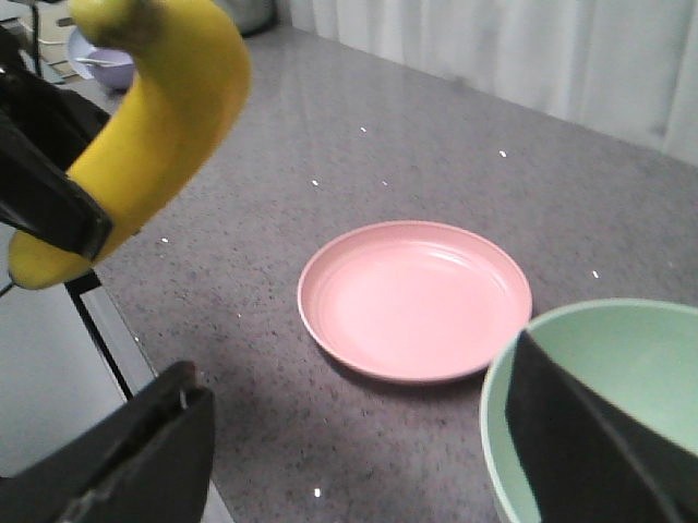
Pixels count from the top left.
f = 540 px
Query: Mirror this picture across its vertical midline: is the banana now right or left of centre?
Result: right
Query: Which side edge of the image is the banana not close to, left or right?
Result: right
